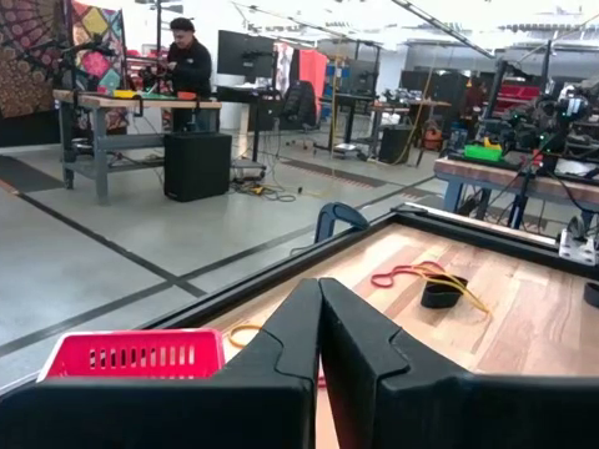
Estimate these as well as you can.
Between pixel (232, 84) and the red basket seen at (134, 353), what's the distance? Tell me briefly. Best guess: 443 cm.
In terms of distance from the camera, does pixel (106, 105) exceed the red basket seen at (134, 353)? yes
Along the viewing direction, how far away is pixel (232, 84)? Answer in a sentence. Its depth is about 437 cm.
